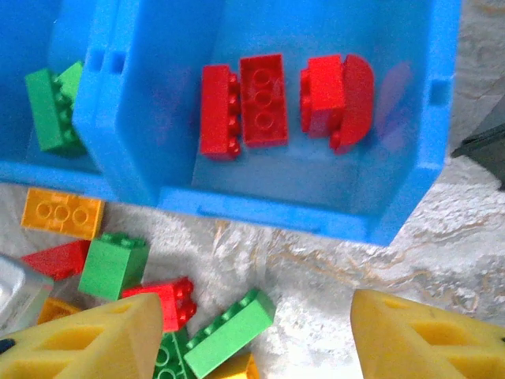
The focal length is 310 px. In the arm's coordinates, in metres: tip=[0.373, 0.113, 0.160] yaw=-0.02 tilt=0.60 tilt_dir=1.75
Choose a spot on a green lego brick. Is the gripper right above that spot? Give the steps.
Green lego brick: at (249, 316)
Spot straight below the gripper: (281, 263)
Offset right in the image: about -0.020 m
Offset up in the image: about -0.031 m
Image right, in the arm's axes = (cos(yaw), sin(yaw)) = (cos(-0.02), sin(-0.02)) = (1.000, -0.020)
Image up, in the arm's axes = (-sin(yaw), cos(yaw)) = (0.020, 1.000)
Move = offset right * image right + offset up * image up = -0.020 * (1.000, -0.020) + (-0.031) * (0.020, 1.000) = (-0.021, -0.031) m
Target = tip + move = (0.373, 0.113) + (-0.021, -0.031) = (0.352, 0.082) m
Length of the move = sqrt((-0.021)^2 + (-0.031)^2) = 0.037 m
Lined up (within 0.02 m)? 0.037 >= 0.02, so no
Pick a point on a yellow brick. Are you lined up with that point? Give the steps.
Yellow brick: at (51, 211)
Spot straight below the gripper: (281, 263)
Offset right in the image: about -0.178 m
Offset up in the image: about 0.043 m
Image right, in the arm's axes = (cos(yaw), sin(yaw)) = (cos(-0.02), sin(-0.02)) = (1.000, -0.020)
Image up, in the arm's axes = (-sin(yaw), cos(yaw)) = (0.020, 1.000)
Move = offset right * image right + offset up * image up = -0.178 * (1.000, -0.020) + 0.043 * (0.020, 1.000) = (-0.177, 0.047) m
Target = tip + move = (0.373, 0.113) + (-0.177, 0.047) = (0.196, 0.160) m
Length of the move = sqrt((-0.177)^2 + 0.047^2) = 0.183 m
Lined up (within 0.02 m)? 0.183 >= 0.02, so no
